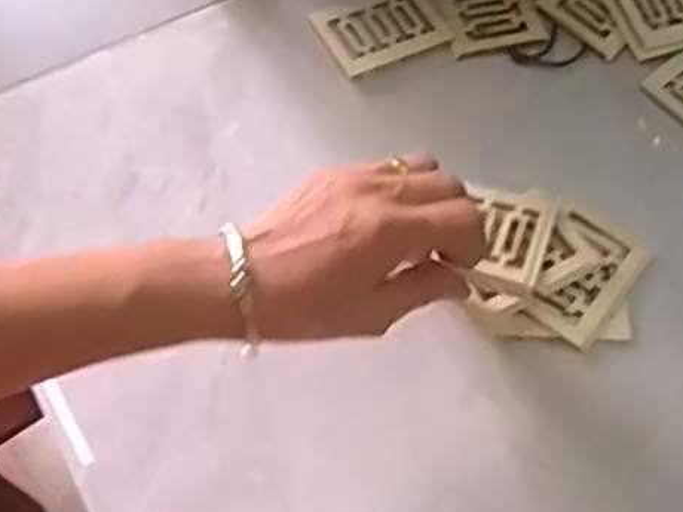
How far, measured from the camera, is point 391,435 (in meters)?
0.46

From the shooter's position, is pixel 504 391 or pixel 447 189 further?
pixel 504 391

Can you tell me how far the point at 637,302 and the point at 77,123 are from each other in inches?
14.07

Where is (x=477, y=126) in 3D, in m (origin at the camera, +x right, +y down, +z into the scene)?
(0.087, -0.083, 0.551)

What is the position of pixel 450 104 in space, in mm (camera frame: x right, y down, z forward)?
(71, -98, 555)

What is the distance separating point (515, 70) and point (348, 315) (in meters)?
0.27

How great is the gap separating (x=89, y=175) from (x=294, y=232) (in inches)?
8.54

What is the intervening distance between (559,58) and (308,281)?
302 mm

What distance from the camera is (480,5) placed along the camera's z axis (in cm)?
58.9

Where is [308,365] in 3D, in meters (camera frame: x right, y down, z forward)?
(-0.017, 0.059, 0.479)

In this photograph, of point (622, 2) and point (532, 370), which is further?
point (622, 2)

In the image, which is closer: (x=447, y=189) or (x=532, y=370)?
(x=447, y=189)

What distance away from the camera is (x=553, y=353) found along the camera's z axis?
47.3cm

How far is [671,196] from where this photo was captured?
20.42 inches

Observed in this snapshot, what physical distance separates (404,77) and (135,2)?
0.19 metres

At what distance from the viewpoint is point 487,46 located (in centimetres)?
57.5

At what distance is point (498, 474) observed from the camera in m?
0.44

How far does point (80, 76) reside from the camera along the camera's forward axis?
576 millimetres

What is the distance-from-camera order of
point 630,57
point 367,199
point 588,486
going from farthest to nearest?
point 630,57 → point 588,486 → point 367,199

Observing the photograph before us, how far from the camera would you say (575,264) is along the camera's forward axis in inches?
19.08

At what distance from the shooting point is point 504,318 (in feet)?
1.57

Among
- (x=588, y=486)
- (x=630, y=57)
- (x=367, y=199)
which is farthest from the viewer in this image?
(x=630, y=57)

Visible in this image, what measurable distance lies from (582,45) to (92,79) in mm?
324
